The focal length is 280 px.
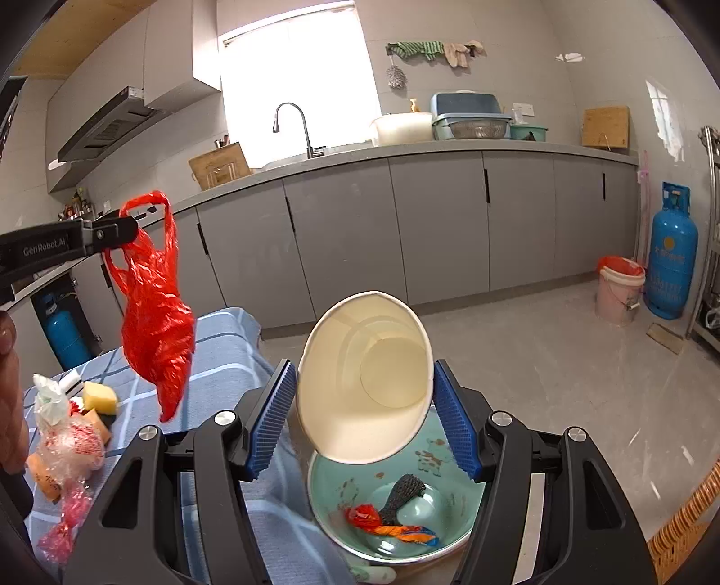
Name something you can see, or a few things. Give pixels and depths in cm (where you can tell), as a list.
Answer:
- yellow sponge [99,397]
- blue gas cylinder [671,255]
- teal bin [431,455]: 37.7 cm
- clear bag [67,446]
- white paper cup [365,378]: 13.6 cm
- pink bucket [618,288]

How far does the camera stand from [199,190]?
4.900 ft

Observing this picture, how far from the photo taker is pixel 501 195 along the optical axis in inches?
40.83

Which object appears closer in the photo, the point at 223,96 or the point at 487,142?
the point at 487,142

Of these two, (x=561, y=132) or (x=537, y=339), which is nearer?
(x=537, y=339)

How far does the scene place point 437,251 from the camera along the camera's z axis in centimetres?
114.7

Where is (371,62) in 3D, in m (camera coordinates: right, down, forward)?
(0.061, -1.380, 1.214)

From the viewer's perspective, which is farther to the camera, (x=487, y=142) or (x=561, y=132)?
(x=561, y=132)

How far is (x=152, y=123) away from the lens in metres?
1.237

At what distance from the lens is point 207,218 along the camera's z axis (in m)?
1.052

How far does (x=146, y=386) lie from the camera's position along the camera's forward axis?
11.82 inches

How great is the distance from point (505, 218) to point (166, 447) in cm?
129.8

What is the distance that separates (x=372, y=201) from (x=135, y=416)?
102.4 cm

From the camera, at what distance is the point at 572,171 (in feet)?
3.167

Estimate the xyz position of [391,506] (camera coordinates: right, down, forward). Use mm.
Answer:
(53, 358, 372)

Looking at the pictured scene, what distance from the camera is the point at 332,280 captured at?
1.194 metres

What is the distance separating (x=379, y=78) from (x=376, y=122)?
0.654 m

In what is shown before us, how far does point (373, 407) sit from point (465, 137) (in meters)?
1.252
